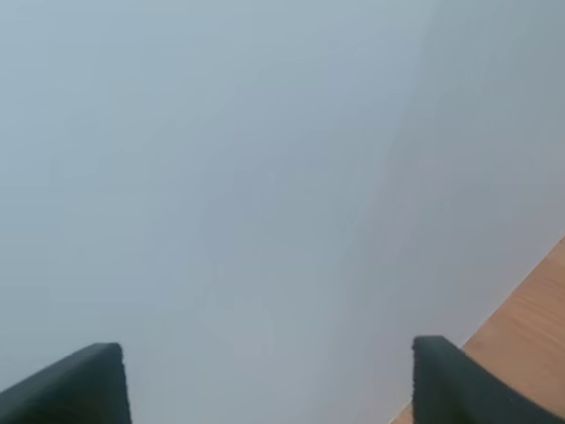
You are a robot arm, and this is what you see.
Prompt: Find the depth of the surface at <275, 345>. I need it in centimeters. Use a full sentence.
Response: The range from the camera to the surface at <275, 345> is 47.8 cm.

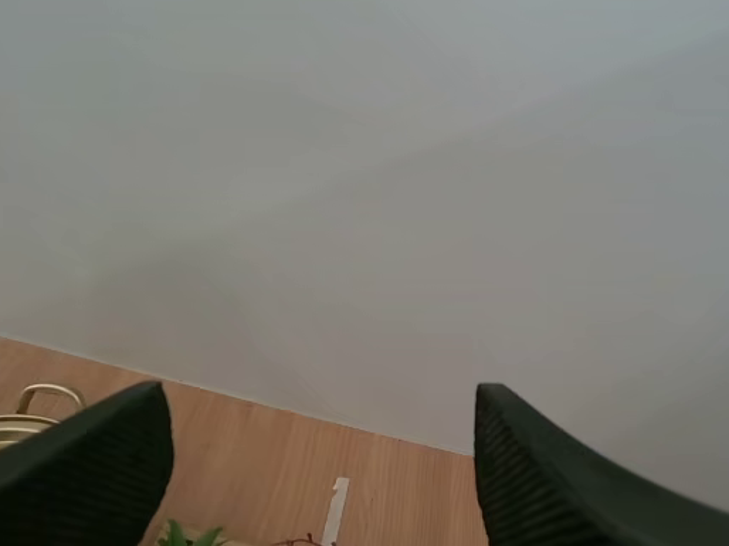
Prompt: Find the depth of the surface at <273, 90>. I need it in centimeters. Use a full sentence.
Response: The range from the camera to the surface at <273, 90> is 36.4 cm.

